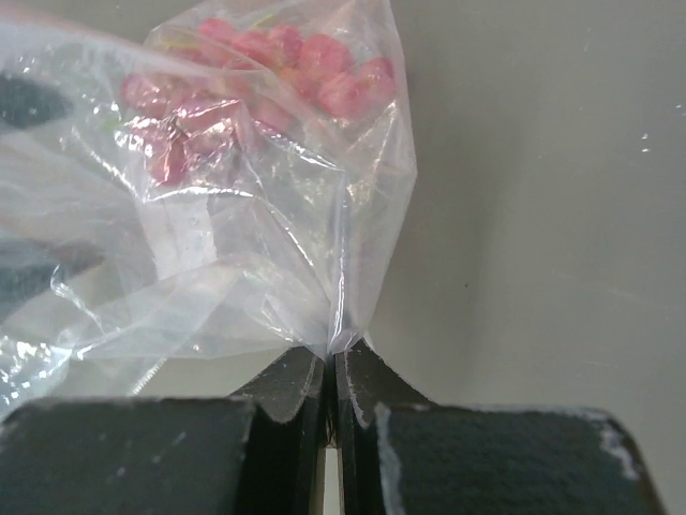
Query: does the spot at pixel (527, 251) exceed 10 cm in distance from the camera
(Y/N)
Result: Y
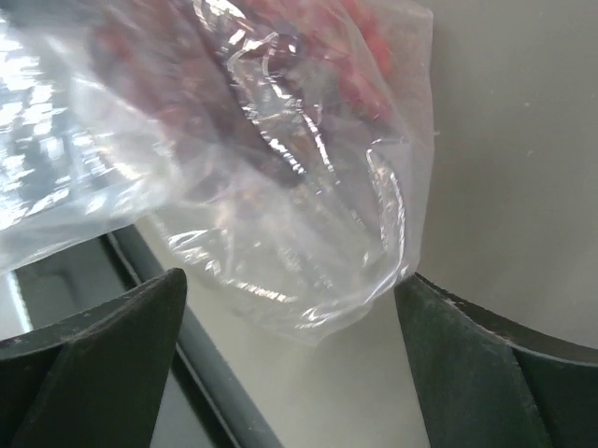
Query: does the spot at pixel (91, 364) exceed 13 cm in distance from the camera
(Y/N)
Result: N
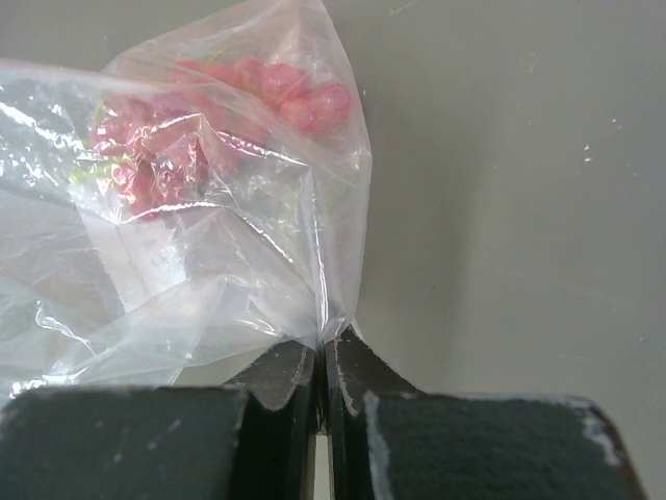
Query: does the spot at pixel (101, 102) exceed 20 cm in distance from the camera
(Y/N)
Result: Y
